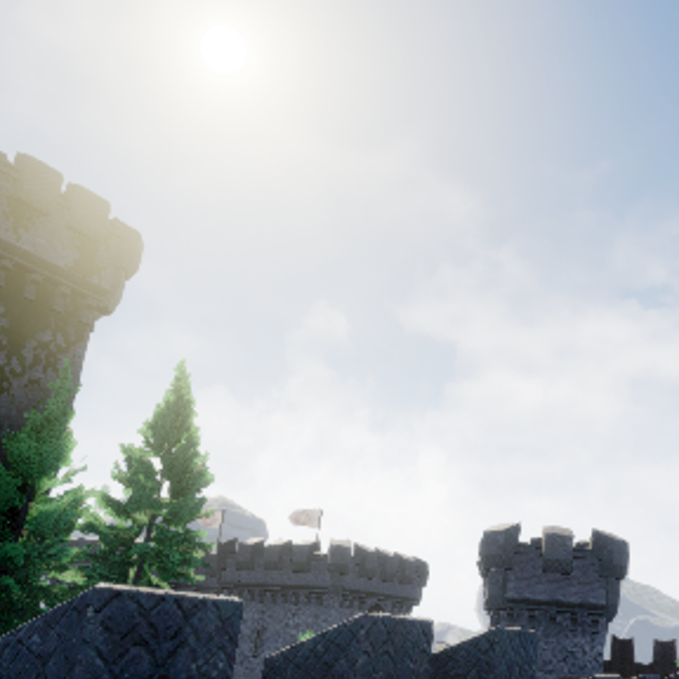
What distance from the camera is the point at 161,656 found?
5407 mm

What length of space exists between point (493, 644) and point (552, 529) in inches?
1063

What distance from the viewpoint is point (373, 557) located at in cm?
5134

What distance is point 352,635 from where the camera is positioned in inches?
286

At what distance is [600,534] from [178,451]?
772 inches

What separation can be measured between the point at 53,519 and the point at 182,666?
19.2 m

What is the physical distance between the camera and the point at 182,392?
3049cm

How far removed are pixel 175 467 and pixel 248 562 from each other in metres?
27.0

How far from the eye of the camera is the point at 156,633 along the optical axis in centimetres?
541

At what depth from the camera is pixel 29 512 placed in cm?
2533

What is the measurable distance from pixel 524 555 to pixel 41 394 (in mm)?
21711

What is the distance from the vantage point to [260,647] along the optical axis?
5125 centimetres

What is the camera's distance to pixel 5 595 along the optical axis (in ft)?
74.5

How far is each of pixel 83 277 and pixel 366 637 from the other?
28.7 metres

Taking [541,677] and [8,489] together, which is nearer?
[8,489]

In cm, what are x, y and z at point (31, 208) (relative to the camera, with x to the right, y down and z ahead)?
(-1138, -477, 3215)

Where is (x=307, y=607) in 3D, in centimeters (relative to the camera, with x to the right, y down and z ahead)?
(-186, 1805, 5010)

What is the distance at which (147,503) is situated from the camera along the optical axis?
2755 centimetres

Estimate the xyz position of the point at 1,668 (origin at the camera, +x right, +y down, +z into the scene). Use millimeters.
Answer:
(-2220, 2249, 5396)
